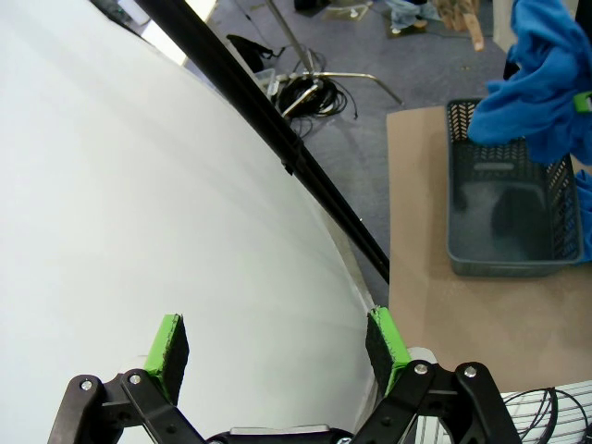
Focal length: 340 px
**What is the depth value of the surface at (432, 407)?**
9.1 cm

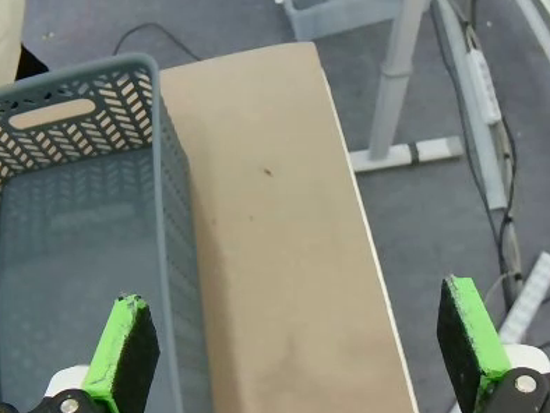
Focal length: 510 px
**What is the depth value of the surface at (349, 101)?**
153.2 cm

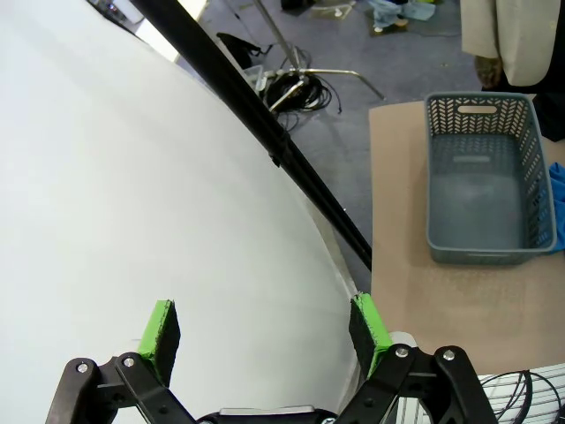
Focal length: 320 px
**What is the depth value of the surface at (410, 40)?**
184.9 cm

